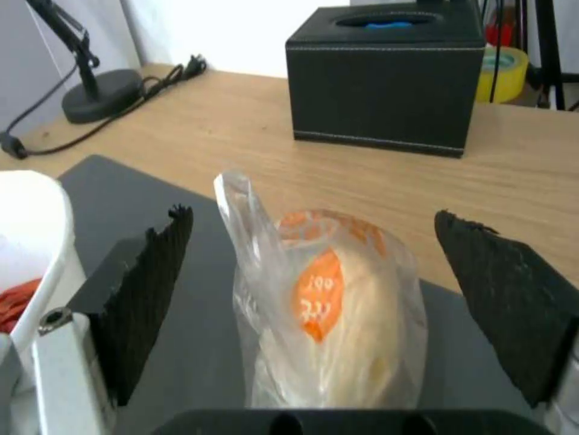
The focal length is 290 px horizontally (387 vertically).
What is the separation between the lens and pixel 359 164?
1.107ft

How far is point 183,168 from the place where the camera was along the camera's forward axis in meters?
0.380

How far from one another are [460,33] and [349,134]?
13.6 cm

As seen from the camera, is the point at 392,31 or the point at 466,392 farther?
the point at 392,31

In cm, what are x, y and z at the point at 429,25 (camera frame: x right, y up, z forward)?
(14.6, 15.1, 30.6)

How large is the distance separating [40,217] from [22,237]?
3.3 cm

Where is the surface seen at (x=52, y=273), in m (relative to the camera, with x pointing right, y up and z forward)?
(-0.130, -0.023, 0.160)

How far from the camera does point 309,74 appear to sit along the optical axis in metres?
0.348

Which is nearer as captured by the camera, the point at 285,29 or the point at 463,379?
the point at 463,379

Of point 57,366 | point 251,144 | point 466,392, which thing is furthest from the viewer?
point 251,144

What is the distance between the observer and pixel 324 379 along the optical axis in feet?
0.408

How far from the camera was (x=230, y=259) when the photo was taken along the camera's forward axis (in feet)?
0.891

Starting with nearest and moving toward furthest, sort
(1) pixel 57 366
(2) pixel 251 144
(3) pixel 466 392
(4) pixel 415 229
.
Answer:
(1) pixel 57 366
(3) pixel 466 392
(4) pixel 415 229
(2) pixel 251 144

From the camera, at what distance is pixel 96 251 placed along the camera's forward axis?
11.84 inches

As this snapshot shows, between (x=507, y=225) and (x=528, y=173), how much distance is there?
0.231 ft

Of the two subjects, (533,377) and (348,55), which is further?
(348,55)

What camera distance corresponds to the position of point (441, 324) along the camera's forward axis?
0.207m

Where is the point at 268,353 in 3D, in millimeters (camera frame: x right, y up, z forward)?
(-10, -46, 132)

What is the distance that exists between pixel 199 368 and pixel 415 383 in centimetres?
14.5

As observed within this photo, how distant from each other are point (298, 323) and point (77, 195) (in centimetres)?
36.8

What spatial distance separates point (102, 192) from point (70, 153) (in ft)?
0.450

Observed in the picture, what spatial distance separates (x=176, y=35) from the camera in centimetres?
64.4

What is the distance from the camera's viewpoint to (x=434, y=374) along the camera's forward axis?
188mm
